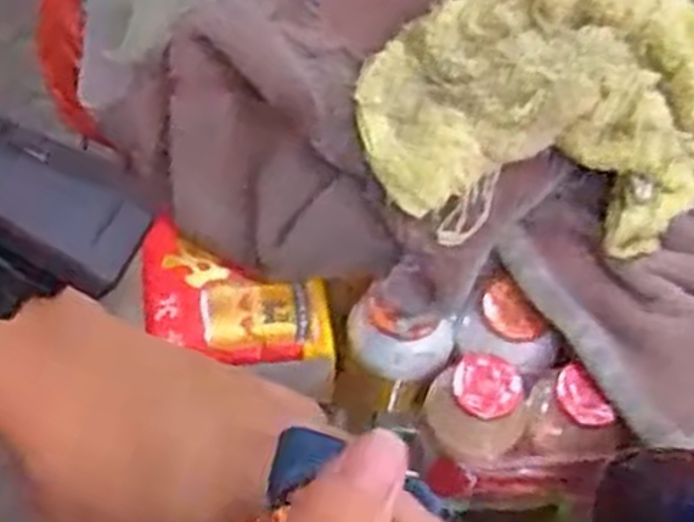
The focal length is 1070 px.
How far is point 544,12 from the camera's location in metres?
0.483

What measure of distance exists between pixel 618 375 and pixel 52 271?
252 mm

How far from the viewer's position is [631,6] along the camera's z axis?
477mm

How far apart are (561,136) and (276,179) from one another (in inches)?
4.94

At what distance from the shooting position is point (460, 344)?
45.5 cm

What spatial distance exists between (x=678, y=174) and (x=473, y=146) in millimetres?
87

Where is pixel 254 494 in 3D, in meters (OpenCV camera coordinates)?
(-0.028, 0.069, 0.315)

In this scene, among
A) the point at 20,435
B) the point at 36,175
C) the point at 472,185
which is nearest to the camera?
the point at 36,175

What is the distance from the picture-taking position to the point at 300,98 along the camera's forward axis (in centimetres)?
46.9

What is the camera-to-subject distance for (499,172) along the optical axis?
0.451 meters

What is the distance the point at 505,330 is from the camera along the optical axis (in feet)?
1.473

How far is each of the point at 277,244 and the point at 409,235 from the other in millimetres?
64

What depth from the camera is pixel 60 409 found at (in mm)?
313

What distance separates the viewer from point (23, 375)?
0.308 meters

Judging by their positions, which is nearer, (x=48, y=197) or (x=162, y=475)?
(x=48, y=197)

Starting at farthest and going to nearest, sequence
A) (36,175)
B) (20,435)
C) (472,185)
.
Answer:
1. (472,185)
2. (20,435)
3. (36,175)

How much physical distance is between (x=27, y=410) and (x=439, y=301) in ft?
0.648

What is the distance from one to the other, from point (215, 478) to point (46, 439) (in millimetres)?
51

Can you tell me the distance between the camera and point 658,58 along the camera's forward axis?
49.3 cm

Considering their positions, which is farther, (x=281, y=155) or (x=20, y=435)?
(x=281, y=155)

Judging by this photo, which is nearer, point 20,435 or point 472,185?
point 20,435

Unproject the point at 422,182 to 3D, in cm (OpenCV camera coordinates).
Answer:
(3.1, -3.2, 44.3)

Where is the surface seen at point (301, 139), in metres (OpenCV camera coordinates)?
(-0.020, -0.053, 0.471)
